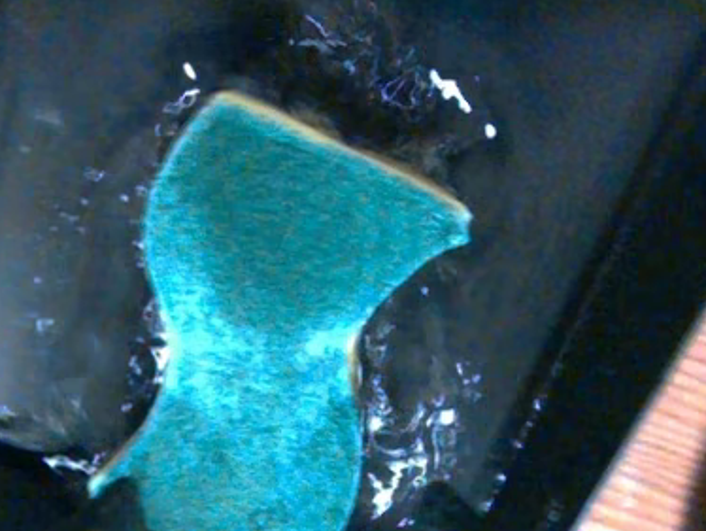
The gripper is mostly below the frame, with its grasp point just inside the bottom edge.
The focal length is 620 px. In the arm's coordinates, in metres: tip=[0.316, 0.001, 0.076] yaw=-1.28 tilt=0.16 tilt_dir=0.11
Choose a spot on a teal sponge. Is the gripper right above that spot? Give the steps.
Teal sponge: at (285, 333)
Spot straight below the gripper: (270, 376)
Gap right in the picture ≈ 0.003 m
Gap up in the picture ≈ 0.011 m
Picture right, in the arm's axes = (cos(yaw), sin(yaw)) = (cos(-1.28), sin(-1.28)) = (0.287, -0.958)
Picture up, in the arm's axes = (-sin(yaw), cos(yaw)) = (0.958, 0.287)
Move = gap right × picture right + gap up × picture up = 0.003 × (0.287, -0.958) + 0.011 × (0.958, 0.287) = (0.011, 0.000) m
Target = tip + move = (0.316, 0.001) + (0.011, 0.000) = (0.327, 0.001) m
Length of the move = √(0.011² + 0.000²) = 0.011 m
Lined up (within 0.02 m)? 0.011 < 0.02, so yes
